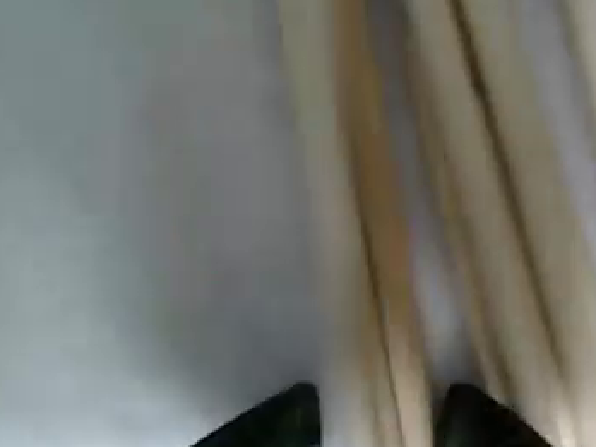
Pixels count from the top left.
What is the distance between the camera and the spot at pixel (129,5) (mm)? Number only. 120
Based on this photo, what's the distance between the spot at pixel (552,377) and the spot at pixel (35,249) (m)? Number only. 0.089
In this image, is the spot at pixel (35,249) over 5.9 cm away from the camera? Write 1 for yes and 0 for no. 1
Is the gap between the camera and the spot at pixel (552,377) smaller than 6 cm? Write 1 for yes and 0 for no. 0
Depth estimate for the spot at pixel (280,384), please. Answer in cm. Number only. 13.3
